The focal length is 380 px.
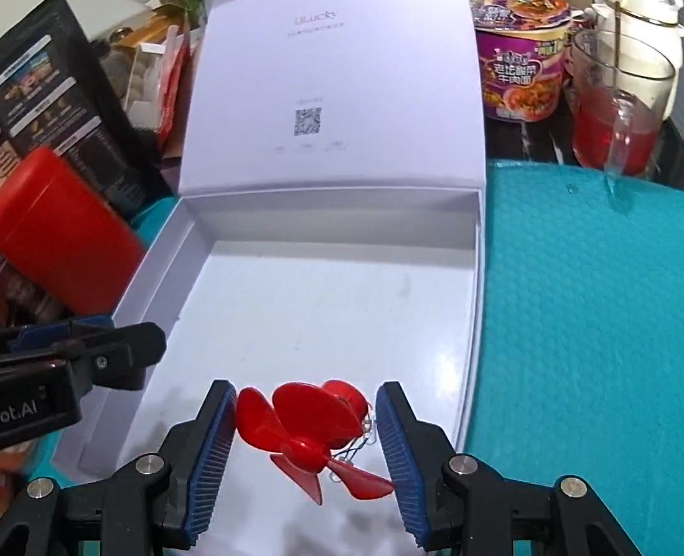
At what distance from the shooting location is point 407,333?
0.224m

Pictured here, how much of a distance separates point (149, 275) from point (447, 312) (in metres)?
0.205

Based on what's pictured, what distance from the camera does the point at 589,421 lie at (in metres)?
0.165

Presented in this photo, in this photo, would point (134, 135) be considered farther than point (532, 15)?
Yes

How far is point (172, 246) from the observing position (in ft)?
0.886

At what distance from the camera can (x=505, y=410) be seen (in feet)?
0.604

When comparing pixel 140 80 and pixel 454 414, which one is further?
pixel 140 80

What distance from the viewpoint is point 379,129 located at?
21.9cm

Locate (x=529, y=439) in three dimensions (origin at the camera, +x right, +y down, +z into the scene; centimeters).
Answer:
(10.0, 8.3, 17.1)

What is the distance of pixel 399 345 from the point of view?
22.1 centimetres

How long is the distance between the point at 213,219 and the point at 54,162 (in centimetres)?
14.8

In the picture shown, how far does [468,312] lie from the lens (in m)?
0.220

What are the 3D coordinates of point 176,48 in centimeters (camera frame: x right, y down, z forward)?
(-15.8, -23.0, 30.5)

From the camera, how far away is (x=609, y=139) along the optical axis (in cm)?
22.1

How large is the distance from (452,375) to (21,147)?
1.352 ft

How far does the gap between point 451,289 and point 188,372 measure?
0.185 m
